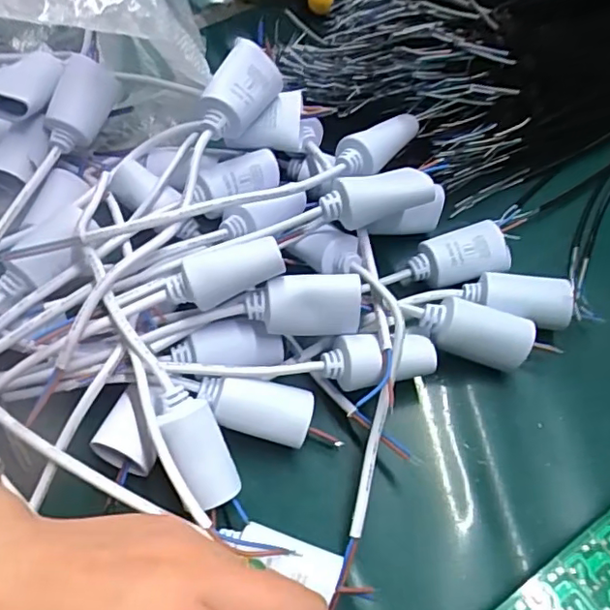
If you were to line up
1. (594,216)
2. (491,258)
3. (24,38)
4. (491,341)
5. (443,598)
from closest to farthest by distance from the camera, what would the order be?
(443,598)
(491,341)
(491,258)
(594,216)
(24,38)

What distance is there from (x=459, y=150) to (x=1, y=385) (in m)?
0.263

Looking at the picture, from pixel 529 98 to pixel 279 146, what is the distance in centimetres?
13.8

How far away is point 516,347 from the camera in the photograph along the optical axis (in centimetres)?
27.5

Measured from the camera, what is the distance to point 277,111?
0.312 meters

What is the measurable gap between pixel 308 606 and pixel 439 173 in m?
0.229

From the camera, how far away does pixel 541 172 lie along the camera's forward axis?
0.349m

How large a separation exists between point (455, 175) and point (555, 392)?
0.427 feet

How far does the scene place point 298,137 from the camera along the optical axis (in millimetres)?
318

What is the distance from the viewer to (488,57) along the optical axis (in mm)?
303

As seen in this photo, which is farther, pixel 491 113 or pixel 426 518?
pixel 491 113

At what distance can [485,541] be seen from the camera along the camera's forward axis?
257 millimetres

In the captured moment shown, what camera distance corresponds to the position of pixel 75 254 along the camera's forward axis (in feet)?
0.908

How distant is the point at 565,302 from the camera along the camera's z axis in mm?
286

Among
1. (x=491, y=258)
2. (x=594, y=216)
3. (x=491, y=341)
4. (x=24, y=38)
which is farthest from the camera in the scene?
(x=24, y=38)

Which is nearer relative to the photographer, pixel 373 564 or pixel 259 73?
pixel 373 564

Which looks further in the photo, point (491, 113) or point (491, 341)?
point (491, 113)

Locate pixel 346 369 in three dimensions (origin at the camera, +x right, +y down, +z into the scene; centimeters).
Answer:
(1.9, 3.0, 26.8)

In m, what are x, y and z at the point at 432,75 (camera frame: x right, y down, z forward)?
(0.068, -0.123, 0.313)

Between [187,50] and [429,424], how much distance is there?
0.730ft

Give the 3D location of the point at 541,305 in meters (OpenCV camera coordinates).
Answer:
(0.117, 0.000, 0.287)

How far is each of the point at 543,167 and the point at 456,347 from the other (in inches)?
5.61

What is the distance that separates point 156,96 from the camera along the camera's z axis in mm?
344
